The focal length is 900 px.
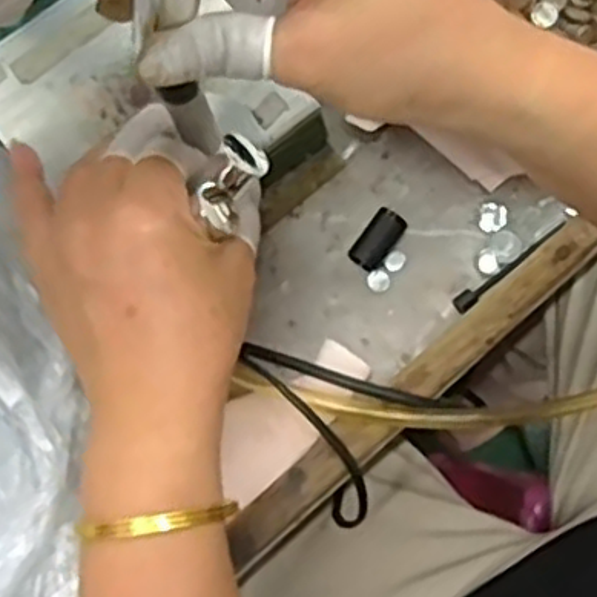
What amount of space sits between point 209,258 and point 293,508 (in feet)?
0.417

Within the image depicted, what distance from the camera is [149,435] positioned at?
0.316 metres

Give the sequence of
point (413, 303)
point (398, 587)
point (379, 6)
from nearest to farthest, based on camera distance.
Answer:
point (379, 6) < point (413, 303) < point (398, 587)

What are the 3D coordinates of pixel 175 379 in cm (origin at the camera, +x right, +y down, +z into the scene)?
(-4.2, 2.8, 31.8)

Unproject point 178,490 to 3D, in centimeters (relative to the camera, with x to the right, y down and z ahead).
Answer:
(-4.1, 6.6, 31.8)

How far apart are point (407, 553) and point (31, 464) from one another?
0.733ft

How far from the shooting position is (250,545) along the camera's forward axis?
396 mm

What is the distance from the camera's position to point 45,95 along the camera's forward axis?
1.374 ft

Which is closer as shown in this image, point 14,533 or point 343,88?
point 343,88

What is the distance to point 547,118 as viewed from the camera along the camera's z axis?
0.277 m

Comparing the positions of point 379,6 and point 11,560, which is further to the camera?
point 11,560

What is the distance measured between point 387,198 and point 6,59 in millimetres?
191

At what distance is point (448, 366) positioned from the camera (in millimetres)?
405

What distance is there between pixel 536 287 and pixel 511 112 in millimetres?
150

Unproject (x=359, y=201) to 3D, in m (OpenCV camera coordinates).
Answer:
(0.031, -0.049, 0.449)

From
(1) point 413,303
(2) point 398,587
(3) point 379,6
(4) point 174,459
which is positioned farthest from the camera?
(2) point 398,587

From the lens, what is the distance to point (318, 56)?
26.6 cm

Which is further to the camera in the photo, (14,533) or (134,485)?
(14,533)

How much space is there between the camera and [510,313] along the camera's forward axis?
0.410 m

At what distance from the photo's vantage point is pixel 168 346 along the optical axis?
1.047 feet

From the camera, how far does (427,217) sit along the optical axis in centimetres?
44.5

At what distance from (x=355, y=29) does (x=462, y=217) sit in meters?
0.197

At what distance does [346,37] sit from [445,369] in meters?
0.188
